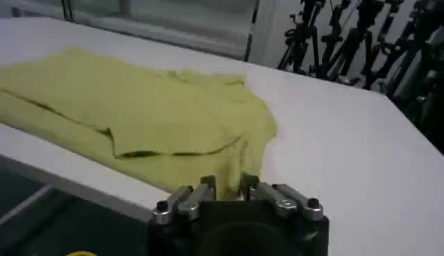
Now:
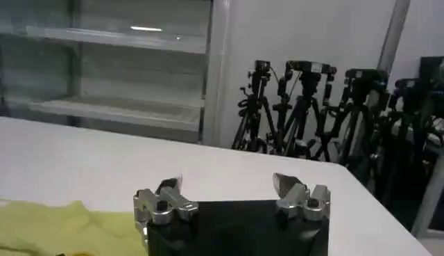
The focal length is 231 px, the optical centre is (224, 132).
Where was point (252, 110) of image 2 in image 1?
[300, 39]
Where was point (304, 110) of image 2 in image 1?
[355, 44]
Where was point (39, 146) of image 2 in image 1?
[121, 51]
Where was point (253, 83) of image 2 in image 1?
[305, 9]
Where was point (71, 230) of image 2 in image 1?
[166, 104]
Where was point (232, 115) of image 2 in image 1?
[276, 46]
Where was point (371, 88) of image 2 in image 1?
[440, 23]
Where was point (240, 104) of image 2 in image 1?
[287, 34]
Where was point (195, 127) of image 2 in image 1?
[242, 53]
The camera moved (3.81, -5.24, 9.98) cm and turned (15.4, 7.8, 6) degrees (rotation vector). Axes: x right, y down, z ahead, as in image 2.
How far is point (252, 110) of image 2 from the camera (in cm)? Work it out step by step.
Same point in image 1: (300, 39)
Lens distortion: small
Corrected for the turn = (300, 39) rotated by (-15.4, -7.8, -6) degrees = (256, 102)
Parallax in y = 102 - 110 = -8 px, too small to triangulate
Estimated depth ≈ 111.0 cm
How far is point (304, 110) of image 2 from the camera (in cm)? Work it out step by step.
Same point in image 1: (355, 44)
Lens distortion: small
Corrected for the turn = (355, 44) rotated by (-15.4, -7.8, -6) degrees = (304, 103)
Parallax in y = 103 - 110 = -7 px, too small to triangulate
Estimated depth ≈ 121.4 cm
